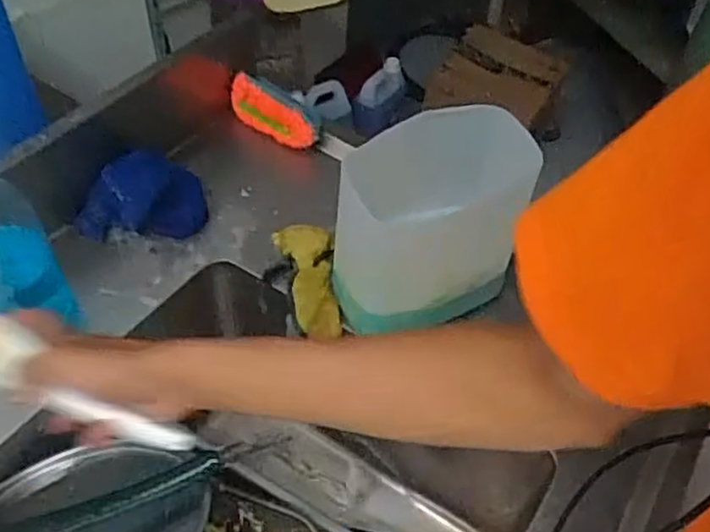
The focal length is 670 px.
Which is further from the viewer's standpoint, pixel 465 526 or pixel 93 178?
pixel 465 526

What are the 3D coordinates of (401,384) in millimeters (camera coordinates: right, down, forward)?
(32, 77, 430)

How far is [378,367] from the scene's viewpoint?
43.4 centimetres

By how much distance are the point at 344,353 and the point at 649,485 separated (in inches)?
14.35

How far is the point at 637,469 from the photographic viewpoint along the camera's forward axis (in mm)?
609

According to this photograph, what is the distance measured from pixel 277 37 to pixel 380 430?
1.437 m

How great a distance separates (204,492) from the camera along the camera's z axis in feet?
2.012

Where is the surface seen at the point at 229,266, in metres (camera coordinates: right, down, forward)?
(-0.140, 0.002, 0.809)

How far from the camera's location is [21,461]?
67.3 cm

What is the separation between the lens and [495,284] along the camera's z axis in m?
0.757

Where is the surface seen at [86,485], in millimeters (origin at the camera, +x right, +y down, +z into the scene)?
(-255, 215, 683)

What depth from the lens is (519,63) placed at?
2.078 metres

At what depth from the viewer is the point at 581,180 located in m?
0.322

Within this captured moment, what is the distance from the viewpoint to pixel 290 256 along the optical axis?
78.6cm

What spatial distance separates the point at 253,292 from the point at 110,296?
146mm

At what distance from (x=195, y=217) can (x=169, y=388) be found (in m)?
0.398

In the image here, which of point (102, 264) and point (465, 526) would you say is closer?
point (102, 264)

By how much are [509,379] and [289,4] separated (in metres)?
1.375

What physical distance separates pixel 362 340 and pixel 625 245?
0.638 feet

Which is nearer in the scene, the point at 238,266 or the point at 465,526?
the point at 238,266

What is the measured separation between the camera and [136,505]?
0.592 meters
